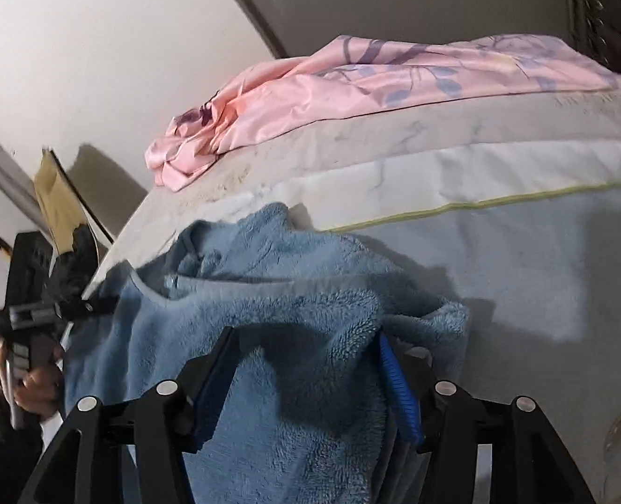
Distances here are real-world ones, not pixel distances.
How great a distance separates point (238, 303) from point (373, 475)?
11.2cm

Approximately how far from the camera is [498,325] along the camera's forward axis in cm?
12.7

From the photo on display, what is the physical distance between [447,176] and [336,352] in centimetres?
17.2

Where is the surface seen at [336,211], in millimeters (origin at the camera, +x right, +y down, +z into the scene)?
(22, -35, 249)

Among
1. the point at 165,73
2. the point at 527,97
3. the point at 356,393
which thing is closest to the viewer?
the point at 356,393

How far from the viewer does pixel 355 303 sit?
129 mm

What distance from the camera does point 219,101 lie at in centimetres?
49.2

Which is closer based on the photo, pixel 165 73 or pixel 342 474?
pixel 342 474

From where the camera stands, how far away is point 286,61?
438 millimetres

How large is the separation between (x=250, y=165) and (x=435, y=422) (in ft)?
1.349

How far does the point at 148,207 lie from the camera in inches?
23.48

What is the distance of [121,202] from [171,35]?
84.1 cm

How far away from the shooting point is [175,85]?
0.642 meters

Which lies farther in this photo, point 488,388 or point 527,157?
point 527,157

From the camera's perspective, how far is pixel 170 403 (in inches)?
2.52

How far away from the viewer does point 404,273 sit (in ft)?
0.525

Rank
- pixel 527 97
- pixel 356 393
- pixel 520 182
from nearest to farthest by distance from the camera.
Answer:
1. pixel 356 393
2. pixel 520 182
3. pixel 527 97

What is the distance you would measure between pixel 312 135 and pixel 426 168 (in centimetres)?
20.0

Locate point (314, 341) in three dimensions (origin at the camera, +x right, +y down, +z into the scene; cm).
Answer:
(0.2, 4.1, 12.7)

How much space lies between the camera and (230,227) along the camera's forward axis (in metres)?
0.294

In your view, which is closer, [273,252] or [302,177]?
[273,252]

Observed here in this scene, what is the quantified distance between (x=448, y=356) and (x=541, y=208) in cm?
12.9

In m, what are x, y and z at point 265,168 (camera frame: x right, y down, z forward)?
(-0.061, -0.114, 0.379)
